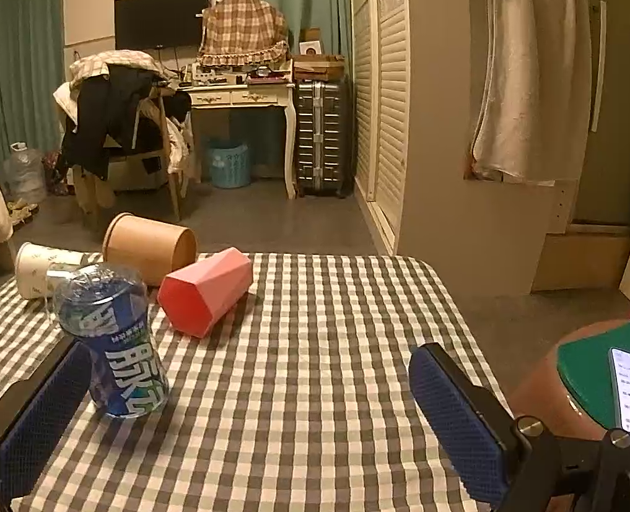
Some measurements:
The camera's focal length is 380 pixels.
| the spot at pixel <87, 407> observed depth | 249 mm. |
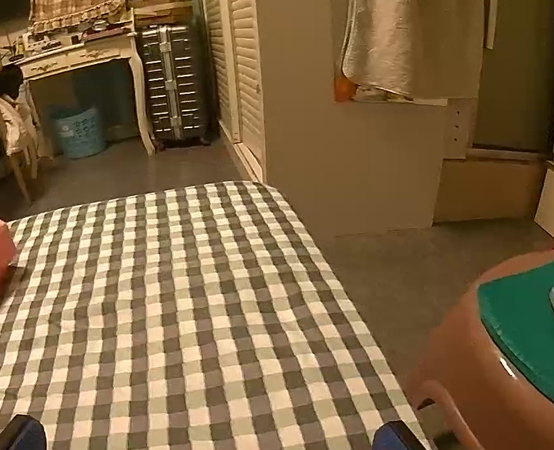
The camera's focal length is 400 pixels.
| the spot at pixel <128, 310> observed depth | 223 mm. |
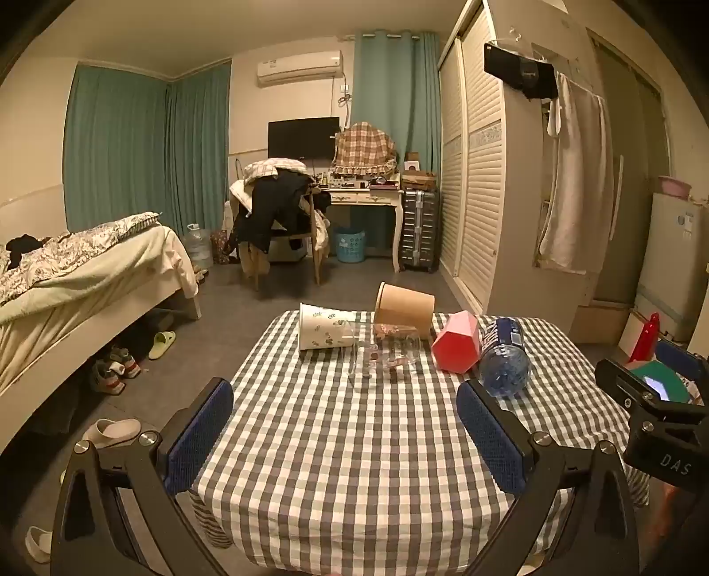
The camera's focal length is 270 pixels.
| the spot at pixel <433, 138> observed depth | 2114 mm. |
